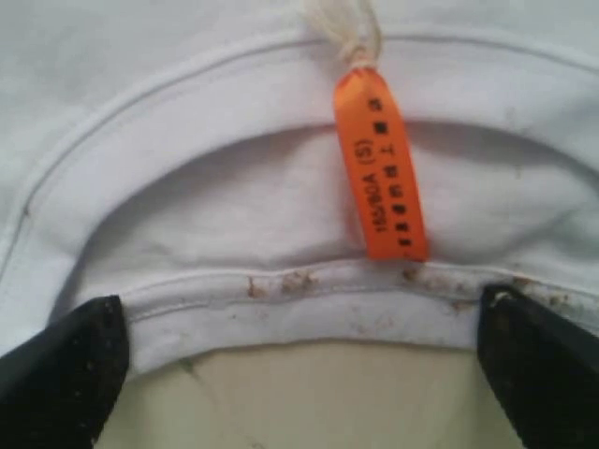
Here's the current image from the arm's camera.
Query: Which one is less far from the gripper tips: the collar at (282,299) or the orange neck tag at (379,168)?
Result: That's the collar.
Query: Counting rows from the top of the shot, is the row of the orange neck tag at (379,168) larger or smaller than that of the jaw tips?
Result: The row number is smaller for the orange neck tag at (379,168).
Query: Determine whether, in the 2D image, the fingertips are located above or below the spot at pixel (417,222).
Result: In the 2D image, the fingertips are below the spot at pixel (417,222).
